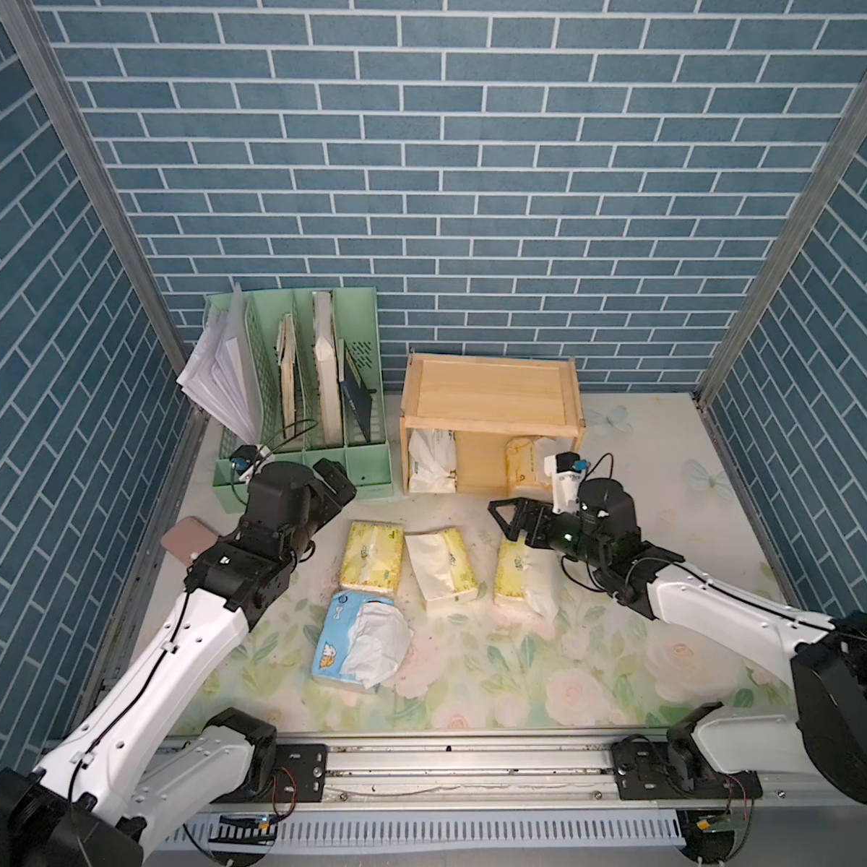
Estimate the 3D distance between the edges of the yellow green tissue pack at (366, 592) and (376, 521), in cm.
12.9
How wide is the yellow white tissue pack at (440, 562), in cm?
9.7
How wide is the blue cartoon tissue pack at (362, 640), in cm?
14.5
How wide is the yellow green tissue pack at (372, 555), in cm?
10.3
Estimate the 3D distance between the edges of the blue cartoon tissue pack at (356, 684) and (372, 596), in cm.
13.5
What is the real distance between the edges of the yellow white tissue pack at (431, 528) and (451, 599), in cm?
12.9
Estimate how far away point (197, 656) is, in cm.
47.3
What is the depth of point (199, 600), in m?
0.506
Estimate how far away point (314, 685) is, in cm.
82.8
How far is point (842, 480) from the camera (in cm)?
86.1
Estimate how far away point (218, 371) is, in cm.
90.4
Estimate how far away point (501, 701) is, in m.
0.823
